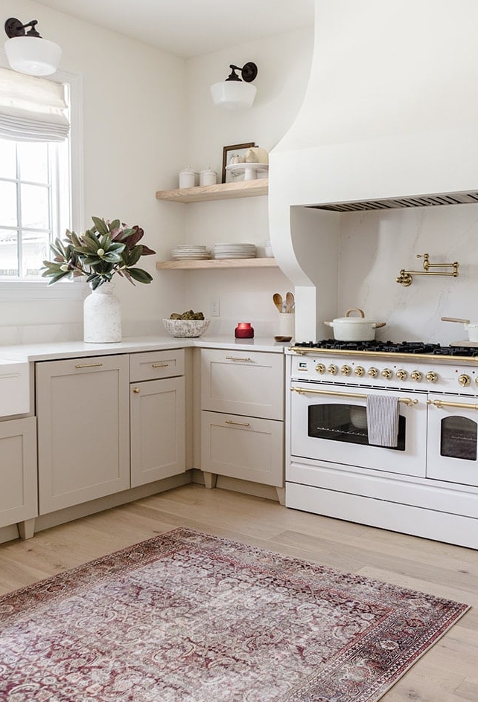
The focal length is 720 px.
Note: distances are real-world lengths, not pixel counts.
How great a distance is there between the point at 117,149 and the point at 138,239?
81 cm

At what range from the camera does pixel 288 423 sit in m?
3.67

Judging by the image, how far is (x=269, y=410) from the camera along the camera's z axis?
3746 millimetres

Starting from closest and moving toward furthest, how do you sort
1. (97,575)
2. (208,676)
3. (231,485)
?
(208,676) < (97,575) < (231,485)

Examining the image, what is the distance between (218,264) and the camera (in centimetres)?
425

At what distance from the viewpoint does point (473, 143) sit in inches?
115

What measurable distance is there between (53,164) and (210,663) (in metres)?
2.88

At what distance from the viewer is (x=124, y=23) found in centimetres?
407

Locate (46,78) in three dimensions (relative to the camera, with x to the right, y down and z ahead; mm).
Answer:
(-1031, -1462, 3846)

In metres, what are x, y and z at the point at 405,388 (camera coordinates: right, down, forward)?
(0.75, 0.17, 3.24)

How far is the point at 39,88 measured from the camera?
12.5ft

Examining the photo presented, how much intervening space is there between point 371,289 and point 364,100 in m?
0.98

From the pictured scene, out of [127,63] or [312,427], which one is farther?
[127,63]

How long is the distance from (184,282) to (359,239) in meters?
1.41

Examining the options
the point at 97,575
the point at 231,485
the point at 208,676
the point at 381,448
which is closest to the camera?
the point at 208,676

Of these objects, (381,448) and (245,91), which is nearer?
(381,448)

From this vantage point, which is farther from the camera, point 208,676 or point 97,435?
point 97,435

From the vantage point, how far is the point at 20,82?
3.70 m

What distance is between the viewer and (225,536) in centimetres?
328

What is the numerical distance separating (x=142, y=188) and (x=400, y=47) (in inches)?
73.3

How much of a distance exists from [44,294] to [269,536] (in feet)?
5.85

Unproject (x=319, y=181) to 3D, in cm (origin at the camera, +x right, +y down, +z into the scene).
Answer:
(38, -80, 338)

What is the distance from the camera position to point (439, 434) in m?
3.15
